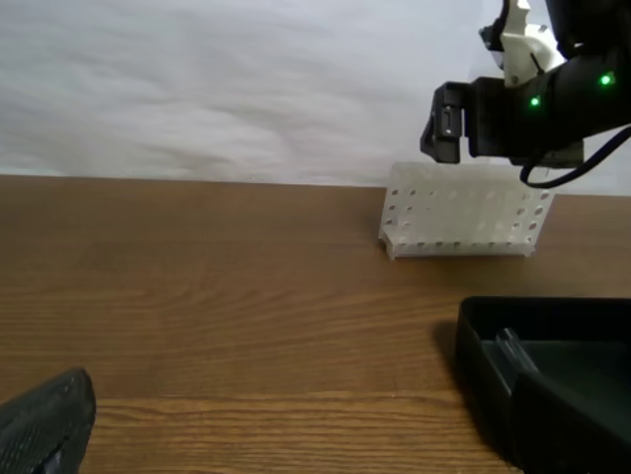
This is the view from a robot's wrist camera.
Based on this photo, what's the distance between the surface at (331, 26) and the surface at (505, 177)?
approx 28.1 cm

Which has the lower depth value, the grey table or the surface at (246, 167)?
I can't answer that: there isn't a grey table in the photo.

